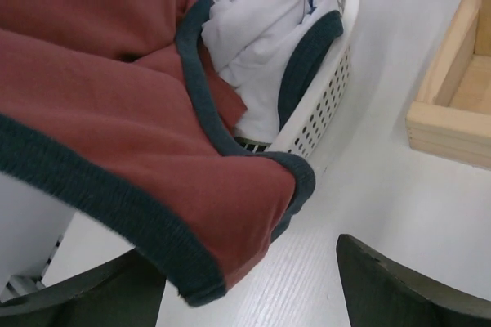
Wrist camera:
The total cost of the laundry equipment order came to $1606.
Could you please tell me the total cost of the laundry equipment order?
$1606
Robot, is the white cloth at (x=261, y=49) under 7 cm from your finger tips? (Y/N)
N.
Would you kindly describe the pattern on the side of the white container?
It has rows of small holes.
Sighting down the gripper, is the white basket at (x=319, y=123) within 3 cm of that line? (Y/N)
N.
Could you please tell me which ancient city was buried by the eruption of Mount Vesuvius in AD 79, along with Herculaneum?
Pompeii
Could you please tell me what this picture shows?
A red cloth with dark edging is near a black gripper, with a white basket holding cloth behind it and part of a wooden box to the right, all on a pale surface.
